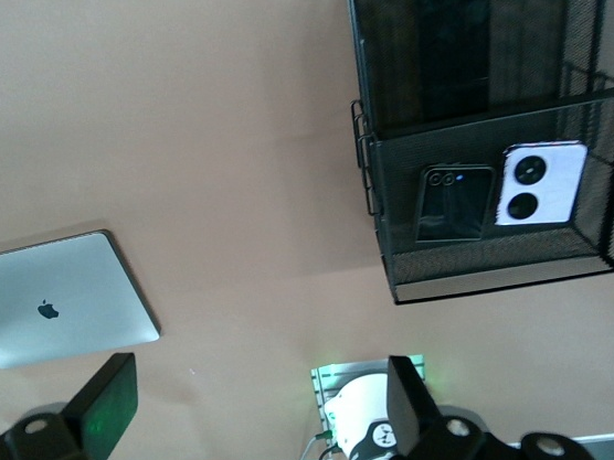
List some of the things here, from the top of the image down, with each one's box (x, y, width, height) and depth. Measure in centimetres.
1. white smartphone: [496, 140, 91, 85]; 42.2 cm
2. black smartphone: [416, 164, 79, 78]; 43.0 cm

